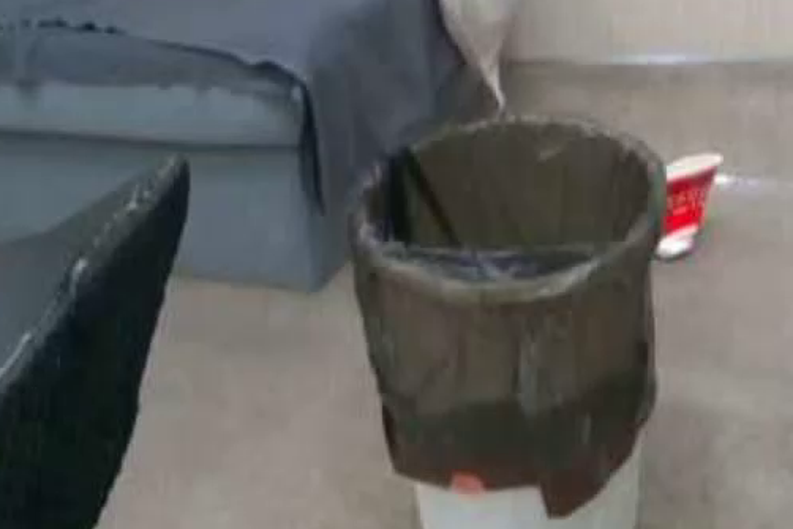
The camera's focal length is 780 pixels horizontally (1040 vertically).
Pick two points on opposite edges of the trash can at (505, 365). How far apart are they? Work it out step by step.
True size ≈ 21.5 cm
Edge pixels: (370, 359), (652, 373)
Apparent size = sqrt((652 - 370)^2 + (373 - 359)^2) = 282 px
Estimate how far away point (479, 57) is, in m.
1.33
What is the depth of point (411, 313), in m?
0.55
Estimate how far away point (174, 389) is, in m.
0.93
